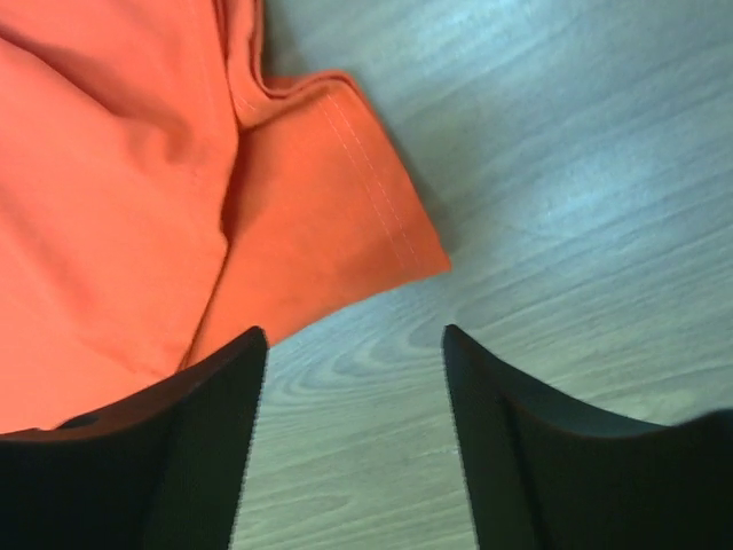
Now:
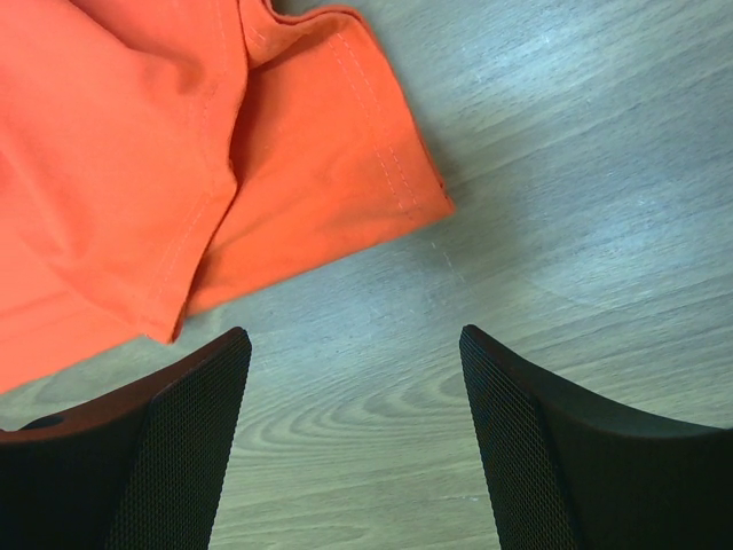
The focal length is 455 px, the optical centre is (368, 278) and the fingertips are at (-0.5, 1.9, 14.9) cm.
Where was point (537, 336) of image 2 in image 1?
[502, 273]
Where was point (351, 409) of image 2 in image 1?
[320, 373]
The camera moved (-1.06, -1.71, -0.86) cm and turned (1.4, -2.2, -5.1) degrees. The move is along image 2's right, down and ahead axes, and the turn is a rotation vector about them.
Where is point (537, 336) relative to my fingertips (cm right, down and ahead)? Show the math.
Same point in image 1: (502, 273)
Lens distortion: small
With the camera's turn undone = (502, 273) rotated by (-1.4, 2.2, 5.1) degrees = (521, 297)
Shift in y = 297 - 336 = -39 px
Pixels from centre = 297 - 278 = 19 px
Depth = (focal length · move down - pixels from centre · move ahead) / shift = (455 · (-1.71) - 19 · (-0.86)) / (-39) = (-778.05 - (-16.34)) / (-39) = -761.71 / (-39) = 19.5 cm
Right of the camera = (x - centre x) · depth / focal length = (537 - 368) · 19.5 / 455 = 7.2 cm
Down from the camera = (y - centre y) · depth / focal length = (336 - 278) · 19.5 / 455 = 2.5 cm
From the fingertips = (right, down, depth) - fingertips = (7.2, 2.5, 19.5) - (-0.5, 1.9, 14.9) = (7.7, 0.6, 4.6) cm
Between the fingers? no
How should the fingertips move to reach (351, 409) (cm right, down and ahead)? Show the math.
Same point in image 1: (320, 373)
Lens distortion: small
With the camera's turn undone = (320, 373) rotated by (-1.4, 2.2, 5.1) degrees = (329, 380)
Shift in y = 380 - 409 = -29 px
Pixels from centre = 380 - 278 = 102 px
Depth = (focal length · move down - pixels from centre · move ahead) / shift = (455 · (-1.71) - 102 · (-0.86)) / (-29) = (-778.05 - (-87.72)) / (-29) = -690.33 / (-29) = 23.8 cm
Right of the camera = (x - centre x) · depth / focal length = (351 - 368) · 23.8 / 455 = -0.9 cm
Down from the camera = (y - centre y) · depth / focal length = (409 - 278) · 23.8 / 455 = 6.9 cm
From the fingertips = (right, down, depth) - fingertips = (-0.9, 6.9, 23.8) - (-0.5, 1.9, 14.9) = (-0.4, 5.0, 8.9) cm
Between the fingers? no
